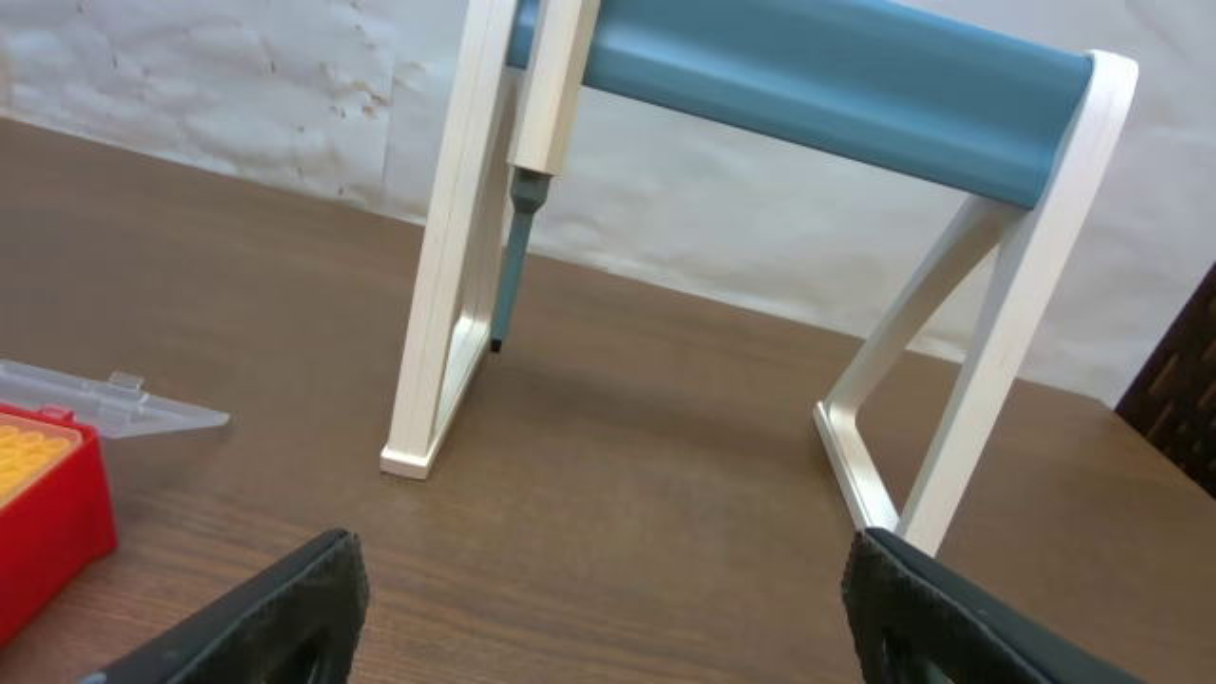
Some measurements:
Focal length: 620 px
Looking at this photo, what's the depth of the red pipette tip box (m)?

0.224

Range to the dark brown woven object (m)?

0.671

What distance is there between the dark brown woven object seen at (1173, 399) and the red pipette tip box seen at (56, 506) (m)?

0.931

